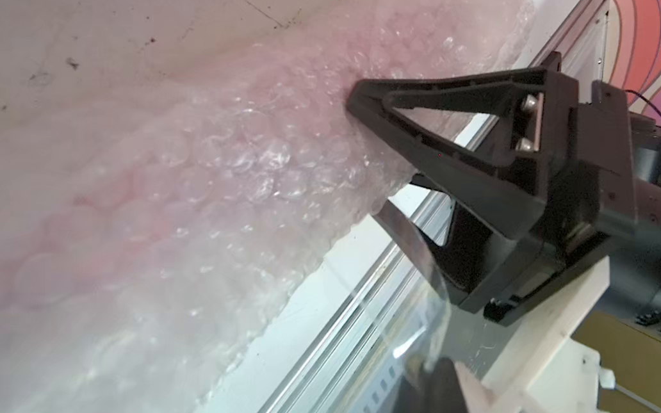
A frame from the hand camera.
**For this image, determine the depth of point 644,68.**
22.0 inches

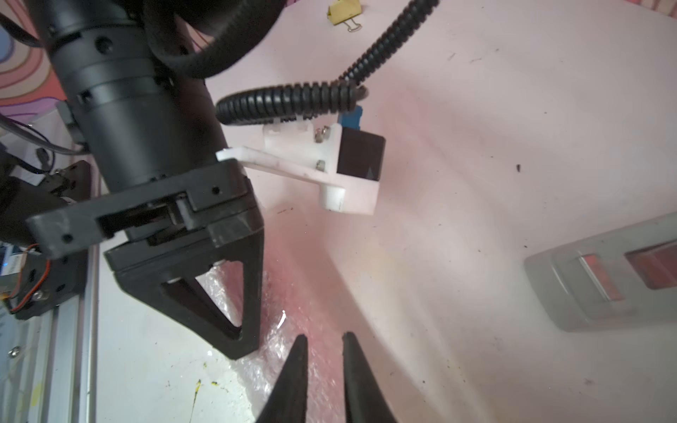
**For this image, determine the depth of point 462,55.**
12.6 inches

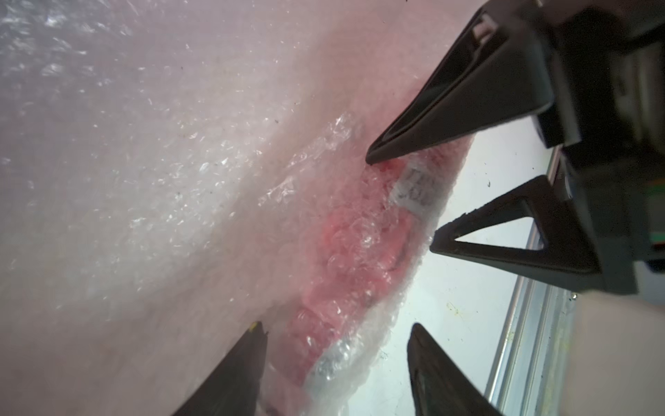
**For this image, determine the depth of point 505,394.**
7.6 inches

